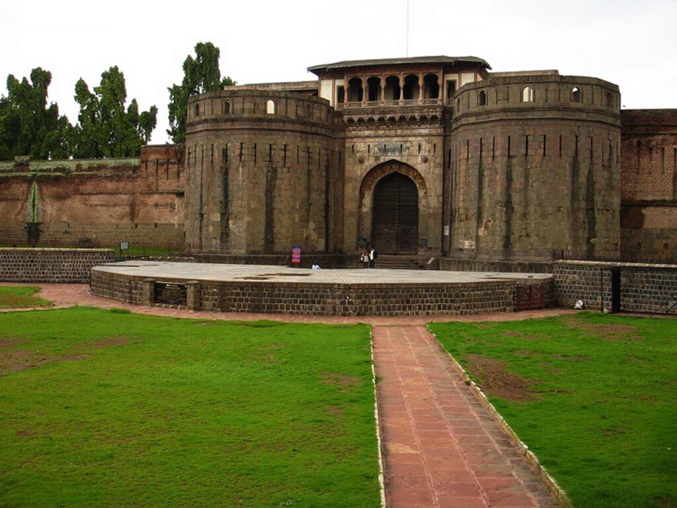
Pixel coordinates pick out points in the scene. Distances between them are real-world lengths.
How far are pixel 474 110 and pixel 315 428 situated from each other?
69.9 feet

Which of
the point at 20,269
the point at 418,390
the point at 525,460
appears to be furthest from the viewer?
the point at 20,269

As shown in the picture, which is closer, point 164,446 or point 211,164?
point 164,446

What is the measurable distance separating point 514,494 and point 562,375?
4665 millimetres

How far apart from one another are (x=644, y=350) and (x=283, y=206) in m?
18.5

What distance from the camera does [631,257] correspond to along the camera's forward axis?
1124 inches

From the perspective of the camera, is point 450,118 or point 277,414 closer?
point 277,414

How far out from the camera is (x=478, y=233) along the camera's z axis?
26297mm

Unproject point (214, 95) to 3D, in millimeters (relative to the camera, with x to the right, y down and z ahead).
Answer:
(-5099, -6513, 29078)

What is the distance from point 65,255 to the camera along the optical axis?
25.1 meters

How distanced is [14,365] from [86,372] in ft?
4.07

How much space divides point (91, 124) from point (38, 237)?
33.3 ft

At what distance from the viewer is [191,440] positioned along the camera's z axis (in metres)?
6.88

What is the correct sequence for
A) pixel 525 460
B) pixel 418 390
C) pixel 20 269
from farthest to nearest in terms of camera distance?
pixel 20 269
pixel 418 390
pixel 525 460

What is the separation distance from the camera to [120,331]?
13.7m

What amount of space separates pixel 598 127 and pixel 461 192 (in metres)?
5.43

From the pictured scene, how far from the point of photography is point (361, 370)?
33.6 feet

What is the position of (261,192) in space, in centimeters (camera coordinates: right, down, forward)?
(-311, -249, 2852)

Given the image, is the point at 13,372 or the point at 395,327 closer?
the point at 13,372

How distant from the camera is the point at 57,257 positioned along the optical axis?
25.2 metres

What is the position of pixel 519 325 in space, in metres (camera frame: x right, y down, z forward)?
(4.03, 1.59, 15.68)

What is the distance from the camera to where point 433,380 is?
10.1 m

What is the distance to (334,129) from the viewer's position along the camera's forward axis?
31.0 metres
